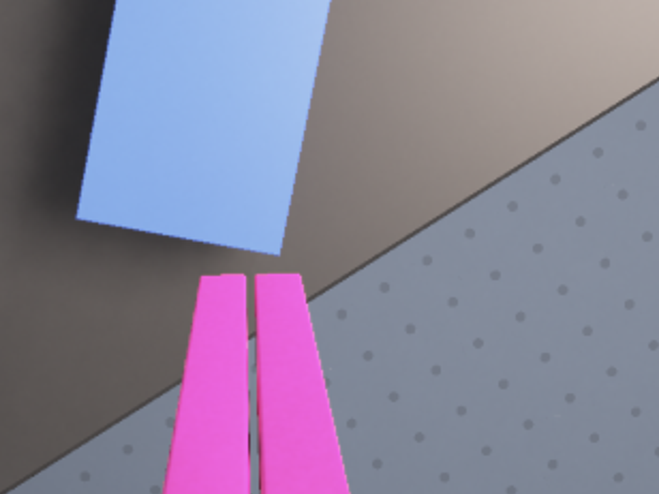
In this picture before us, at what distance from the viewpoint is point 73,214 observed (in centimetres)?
27.0

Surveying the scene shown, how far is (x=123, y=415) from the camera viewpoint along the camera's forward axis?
0.934ft

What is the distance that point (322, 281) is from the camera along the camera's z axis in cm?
28.6

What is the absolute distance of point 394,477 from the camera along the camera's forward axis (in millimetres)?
976

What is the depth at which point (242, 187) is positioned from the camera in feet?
0.777

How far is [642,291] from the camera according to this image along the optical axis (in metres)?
0.980

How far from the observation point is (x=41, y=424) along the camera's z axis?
0.281 metres

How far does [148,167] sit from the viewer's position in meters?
0.232
